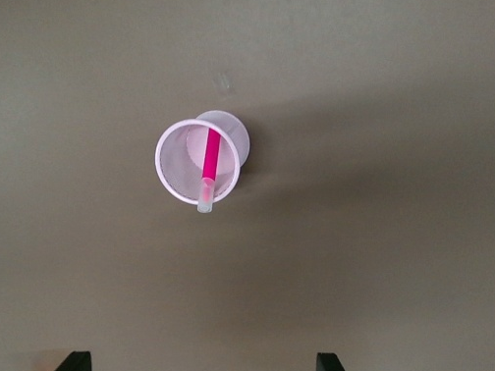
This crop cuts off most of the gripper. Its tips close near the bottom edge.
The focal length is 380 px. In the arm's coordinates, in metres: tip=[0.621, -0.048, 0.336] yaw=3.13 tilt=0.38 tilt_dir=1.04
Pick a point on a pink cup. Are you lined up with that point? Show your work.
Pink cup: at (176, 158)
Spot straight below the gripper: (274, 157)
Error right in the image ≈ -0.110 m
Error up in the image ≈ 0.007 m
Image right, in the arm's axes = (cos(yaw), sin(yaw)) = (cos(3.13), sin(3.13)) = (-1.000, 0.012)
Image up, in the arm's axes = (-sin(yaw), cos(yaw)) = (-0.012, -1.000)
Move = error right * image right + error up * image up = -0.110 * (-1.000, 0.012) + 0.007 * (-0.012, -1.000) = (0.110, -0.008) m
Goal = tip + move = (0.621, -0.048) + (0.110, -0.008) = (0.731, -0.056) m
Length of the move = sqrt(0.110^2 + (-0.008)^2) = 0.110 m
Lined up (within 0.02 m)? 0.110 >= 0.02, so no
